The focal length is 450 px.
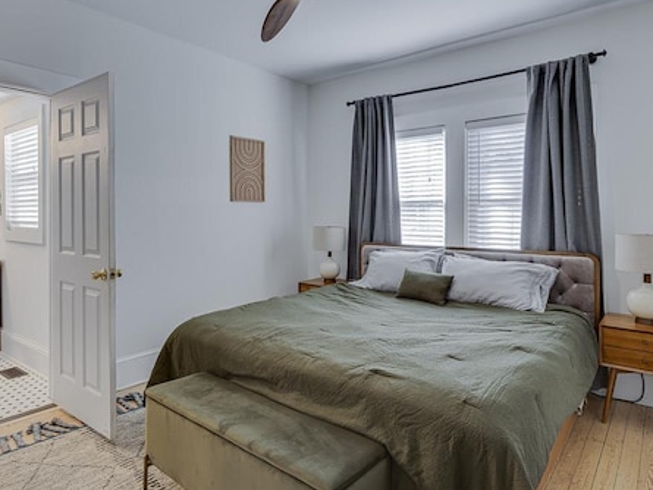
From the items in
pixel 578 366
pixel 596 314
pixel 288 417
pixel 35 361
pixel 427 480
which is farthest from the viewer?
pixel 35 361

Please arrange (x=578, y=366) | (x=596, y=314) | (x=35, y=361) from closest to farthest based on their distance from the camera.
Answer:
(x=578, y=366), (x=596, y=314), (x=35, y=361)

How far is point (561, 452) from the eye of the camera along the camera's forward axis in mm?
2611

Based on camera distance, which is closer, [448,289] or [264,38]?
[264,38]

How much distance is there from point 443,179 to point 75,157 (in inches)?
118

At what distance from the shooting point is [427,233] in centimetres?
430

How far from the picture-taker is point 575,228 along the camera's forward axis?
132 inches

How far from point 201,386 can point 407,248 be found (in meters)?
2.56

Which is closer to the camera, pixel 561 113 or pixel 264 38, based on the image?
pixel 264 38

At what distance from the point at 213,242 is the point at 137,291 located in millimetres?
858

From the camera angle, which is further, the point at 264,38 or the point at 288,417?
the point at 264,38

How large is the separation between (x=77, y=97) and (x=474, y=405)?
9.44ft

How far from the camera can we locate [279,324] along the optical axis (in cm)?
260

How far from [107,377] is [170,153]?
191 centimetres

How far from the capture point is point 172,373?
8.91 ft

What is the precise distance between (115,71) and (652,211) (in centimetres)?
404

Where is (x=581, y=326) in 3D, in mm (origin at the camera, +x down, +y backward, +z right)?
(514, -2920, 1626)

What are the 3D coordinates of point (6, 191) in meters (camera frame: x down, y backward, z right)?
(-0.53, -4.38, -3.17)

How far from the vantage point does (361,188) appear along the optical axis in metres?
4.57

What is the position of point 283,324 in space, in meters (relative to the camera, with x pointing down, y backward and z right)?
(0.46, -2.61, -0.25)

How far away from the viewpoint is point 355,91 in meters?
4.71

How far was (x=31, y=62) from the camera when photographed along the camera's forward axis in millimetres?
2915

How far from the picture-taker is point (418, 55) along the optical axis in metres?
4.13
